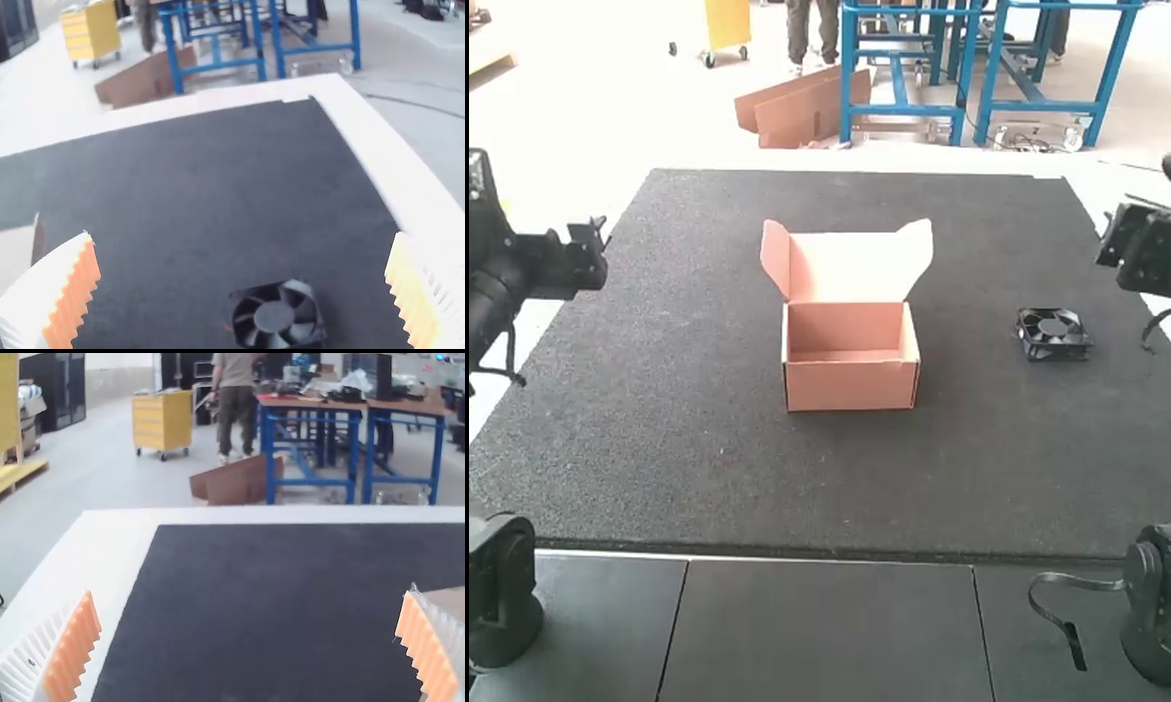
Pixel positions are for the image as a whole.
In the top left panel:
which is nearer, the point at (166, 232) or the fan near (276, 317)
fan near (276, 317)
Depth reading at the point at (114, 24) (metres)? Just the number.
5.06
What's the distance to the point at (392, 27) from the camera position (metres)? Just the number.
5.13
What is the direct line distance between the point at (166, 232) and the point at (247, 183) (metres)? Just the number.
0.16
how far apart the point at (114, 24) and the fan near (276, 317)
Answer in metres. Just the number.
5.54
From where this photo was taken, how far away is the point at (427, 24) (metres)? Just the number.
5.30
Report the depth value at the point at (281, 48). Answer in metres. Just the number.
3.23
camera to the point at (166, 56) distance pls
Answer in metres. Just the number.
3.47
